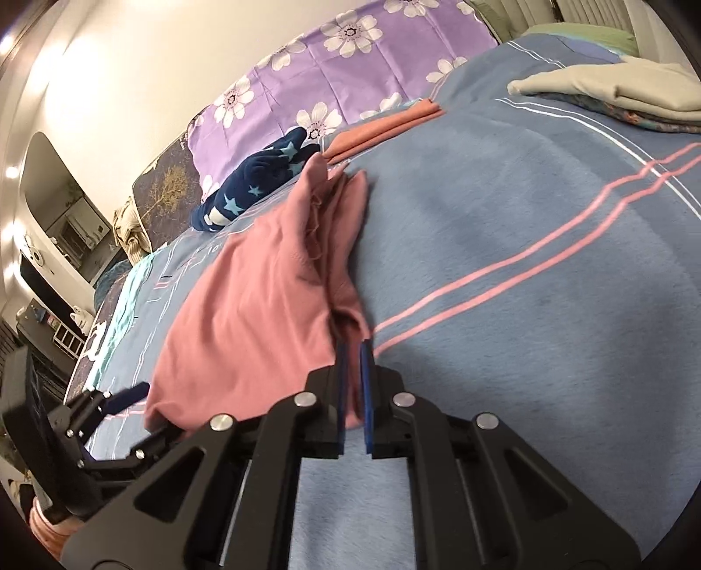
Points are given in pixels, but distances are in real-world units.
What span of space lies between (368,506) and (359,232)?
184 mm

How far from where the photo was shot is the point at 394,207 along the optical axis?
205 mm

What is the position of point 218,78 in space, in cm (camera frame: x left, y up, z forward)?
(63.5, 95.8, 90.7)

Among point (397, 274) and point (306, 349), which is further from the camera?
point (397, 274)

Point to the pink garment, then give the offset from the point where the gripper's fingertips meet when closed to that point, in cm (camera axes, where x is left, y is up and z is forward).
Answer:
(254, 316), offset (6.2, 1.2, 3.4)

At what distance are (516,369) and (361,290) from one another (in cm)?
10.4

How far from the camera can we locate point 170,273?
1.808 ft

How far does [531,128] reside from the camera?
0.158 meters

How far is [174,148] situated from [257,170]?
1061 millimetres

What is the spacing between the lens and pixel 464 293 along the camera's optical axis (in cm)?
12.7

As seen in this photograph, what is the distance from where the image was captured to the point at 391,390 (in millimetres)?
85

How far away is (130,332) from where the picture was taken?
22.39 inches

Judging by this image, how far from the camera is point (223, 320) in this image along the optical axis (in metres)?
0.181

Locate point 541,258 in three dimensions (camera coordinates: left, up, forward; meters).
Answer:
(-0.094, 0.010, 0.109)

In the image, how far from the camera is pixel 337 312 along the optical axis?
153 millimetres

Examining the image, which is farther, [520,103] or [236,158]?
[236,158]

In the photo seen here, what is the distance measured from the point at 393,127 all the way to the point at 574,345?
1.136 feet

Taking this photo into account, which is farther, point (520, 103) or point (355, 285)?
point (520, 103)
